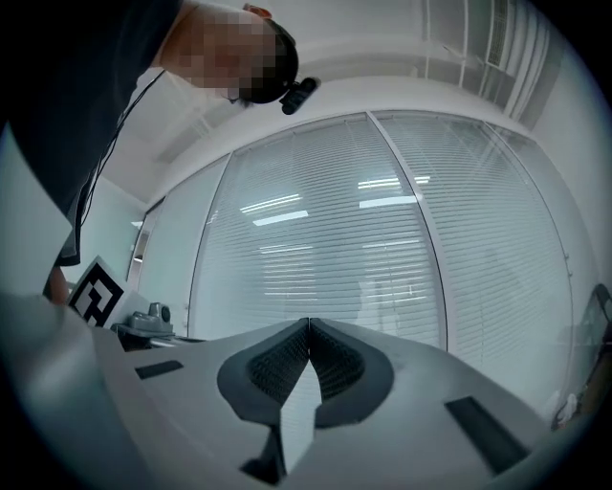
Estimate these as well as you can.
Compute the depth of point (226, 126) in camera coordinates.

The camera is 56.2 in from point (226, 126).

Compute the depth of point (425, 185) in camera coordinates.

The camera is 18.2 in from point (425, 185).

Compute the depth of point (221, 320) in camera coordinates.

The camera is 20.5 in from point (221, 320).

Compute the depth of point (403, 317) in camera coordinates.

The camera is 13.9 in from point (403, 317).

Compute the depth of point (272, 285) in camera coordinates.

The camera is 20.1 in from point (272, 285).

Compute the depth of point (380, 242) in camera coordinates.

The camera is 17.7 in from point (380, 242).

